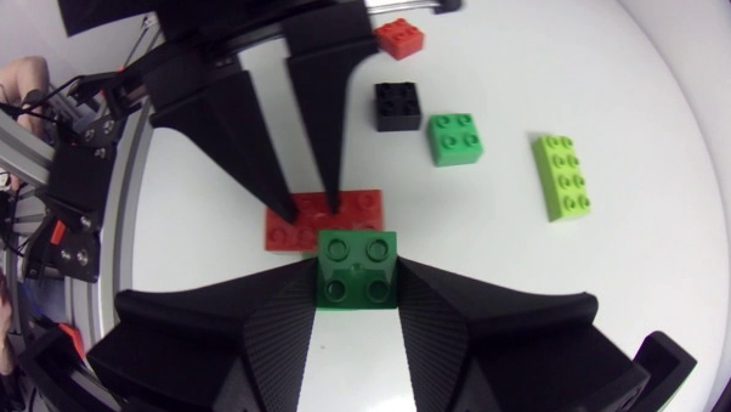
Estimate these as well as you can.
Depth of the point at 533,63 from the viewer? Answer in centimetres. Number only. 21.5
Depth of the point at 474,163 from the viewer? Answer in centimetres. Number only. 18.6
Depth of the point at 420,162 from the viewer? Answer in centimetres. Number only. 18.9
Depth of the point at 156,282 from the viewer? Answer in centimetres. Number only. 16.9
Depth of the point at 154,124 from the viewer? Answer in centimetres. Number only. 7.9
